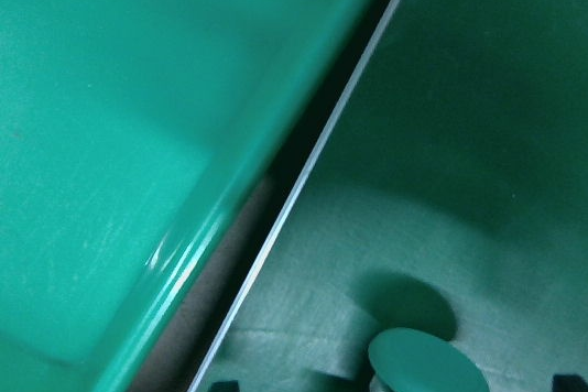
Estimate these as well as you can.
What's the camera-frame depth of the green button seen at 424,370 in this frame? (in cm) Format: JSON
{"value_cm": 15.5}
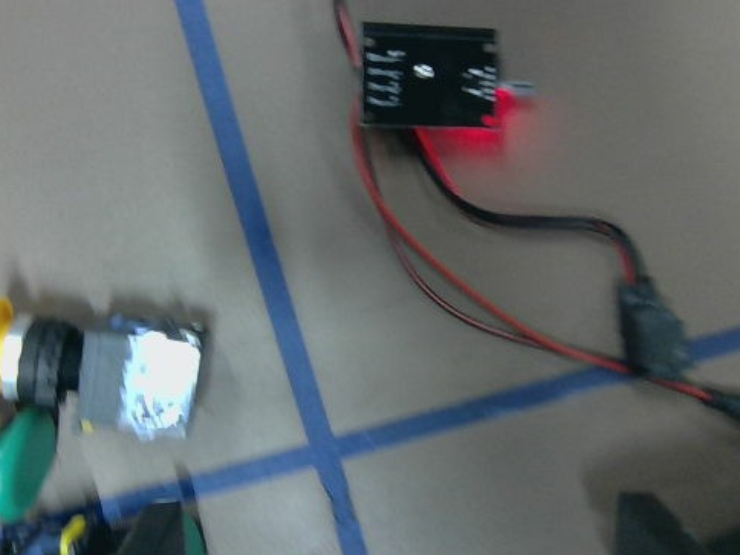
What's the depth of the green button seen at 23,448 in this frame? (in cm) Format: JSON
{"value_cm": 25.0}
